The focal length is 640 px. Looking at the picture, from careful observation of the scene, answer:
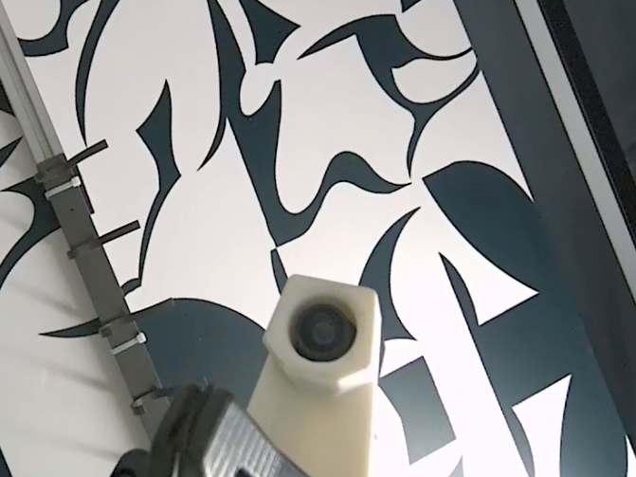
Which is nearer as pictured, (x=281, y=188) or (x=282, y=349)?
(x=282, y=349)

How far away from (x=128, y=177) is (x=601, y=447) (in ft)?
1.96

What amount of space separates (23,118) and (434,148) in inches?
17.61

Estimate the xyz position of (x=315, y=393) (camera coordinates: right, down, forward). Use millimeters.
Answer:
(-3, 46, 207)

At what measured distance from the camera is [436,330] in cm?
75.3

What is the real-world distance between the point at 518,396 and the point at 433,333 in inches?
4.65

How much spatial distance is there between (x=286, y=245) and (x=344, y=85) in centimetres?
17.7

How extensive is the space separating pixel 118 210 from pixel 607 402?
22.92 inches

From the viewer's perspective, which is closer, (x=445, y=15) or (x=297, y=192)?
(x=297, y=192)

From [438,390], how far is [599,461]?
0.20 m

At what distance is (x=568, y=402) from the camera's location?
80.4 centimetres

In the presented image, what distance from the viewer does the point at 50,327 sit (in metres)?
0.60

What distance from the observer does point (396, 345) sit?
0.74 metres

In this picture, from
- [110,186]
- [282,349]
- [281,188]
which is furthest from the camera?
[281,188]

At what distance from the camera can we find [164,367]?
0.64 m

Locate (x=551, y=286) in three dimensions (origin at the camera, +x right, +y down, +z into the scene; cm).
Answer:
(24.5, 5.1, 80.4)

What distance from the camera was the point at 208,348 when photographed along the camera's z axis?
2.161ft

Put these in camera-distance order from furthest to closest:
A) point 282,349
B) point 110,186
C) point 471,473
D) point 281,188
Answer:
point 471,473
point 281,188
point 110,186
point 282,349

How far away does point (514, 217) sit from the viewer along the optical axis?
79.2 cm

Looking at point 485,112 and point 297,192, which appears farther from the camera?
point 485,112

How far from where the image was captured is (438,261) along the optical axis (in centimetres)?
75.8

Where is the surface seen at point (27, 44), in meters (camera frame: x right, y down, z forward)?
(-0.297, -0.189, 0.601)

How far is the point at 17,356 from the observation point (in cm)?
58.2
